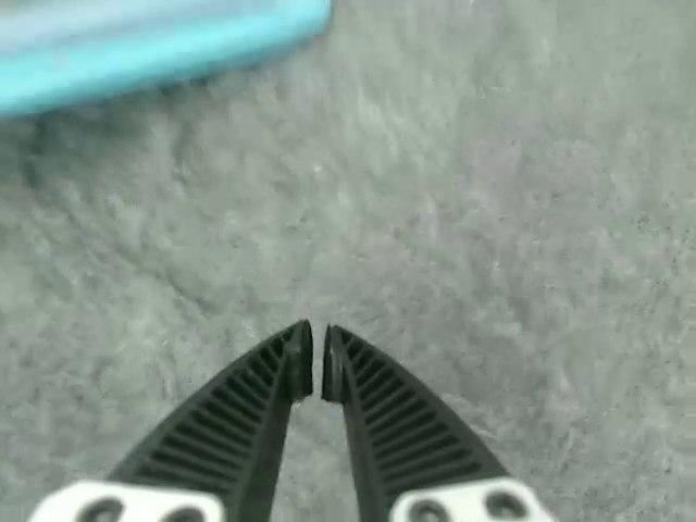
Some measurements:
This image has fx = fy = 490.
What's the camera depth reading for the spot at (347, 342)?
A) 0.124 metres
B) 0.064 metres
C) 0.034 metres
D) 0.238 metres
A
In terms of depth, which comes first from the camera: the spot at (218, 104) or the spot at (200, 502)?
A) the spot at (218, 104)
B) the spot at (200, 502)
B
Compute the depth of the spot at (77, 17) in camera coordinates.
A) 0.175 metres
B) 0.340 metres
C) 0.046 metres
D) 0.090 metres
A
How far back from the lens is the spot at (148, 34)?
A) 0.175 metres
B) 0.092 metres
A
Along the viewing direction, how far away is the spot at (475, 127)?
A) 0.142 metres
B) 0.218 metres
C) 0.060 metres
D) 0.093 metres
B
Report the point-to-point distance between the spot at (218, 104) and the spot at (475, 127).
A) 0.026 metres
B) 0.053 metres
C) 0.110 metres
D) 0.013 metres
C
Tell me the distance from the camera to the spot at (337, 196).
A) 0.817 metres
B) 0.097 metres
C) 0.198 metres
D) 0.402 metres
C
